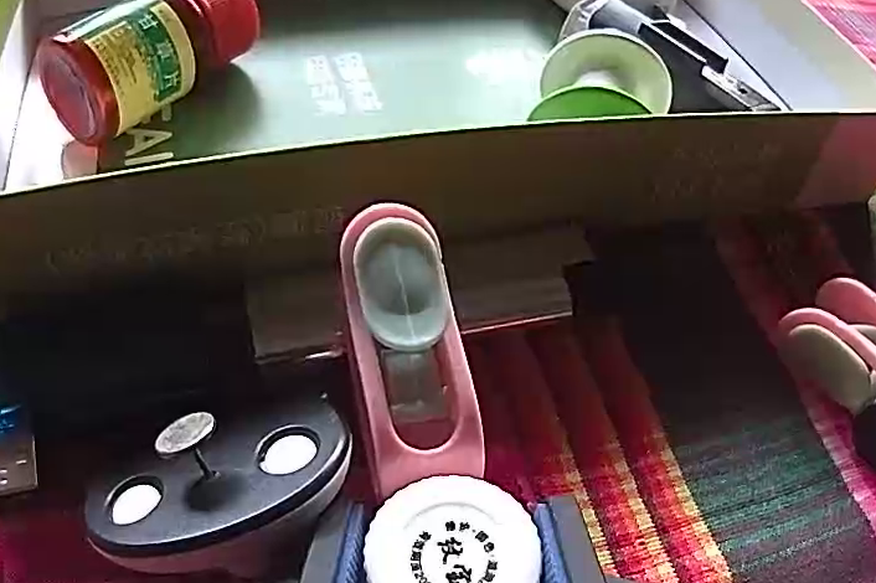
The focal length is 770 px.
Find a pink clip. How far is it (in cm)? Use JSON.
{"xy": [406, 351], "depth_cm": 12.4}
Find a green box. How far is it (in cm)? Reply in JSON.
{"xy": [20, 240], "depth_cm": 12.5}
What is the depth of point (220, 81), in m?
0.20
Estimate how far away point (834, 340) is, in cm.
14.9
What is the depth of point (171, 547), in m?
0.10
